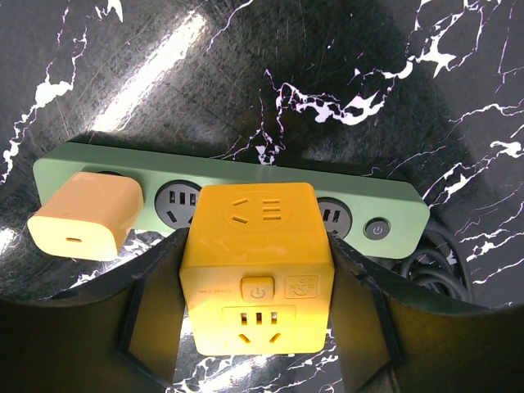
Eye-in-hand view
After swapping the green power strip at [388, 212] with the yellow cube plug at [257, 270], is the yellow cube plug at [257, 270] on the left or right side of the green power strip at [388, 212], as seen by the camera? Right.
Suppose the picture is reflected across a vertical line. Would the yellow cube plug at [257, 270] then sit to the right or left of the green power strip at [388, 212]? Right.
